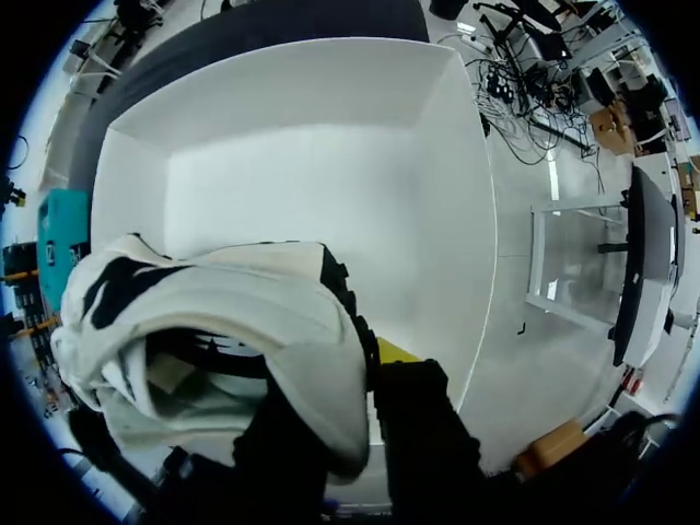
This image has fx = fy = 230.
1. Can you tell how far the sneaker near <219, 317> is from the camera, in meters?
I'd say 0.077 meters.
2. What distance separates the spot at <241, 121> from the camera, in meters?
Looks like 0.218 meters.
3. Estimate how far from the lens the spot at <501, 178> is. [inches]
It's 38.8 inches away.
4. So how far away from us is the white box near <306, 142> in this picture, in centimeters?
Roughly 25.0 centimeters.
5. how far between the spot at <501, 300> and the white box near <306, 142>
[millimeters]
Approximately 1229 millimeters.
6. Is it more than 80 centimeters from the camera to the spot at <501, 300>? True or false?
True
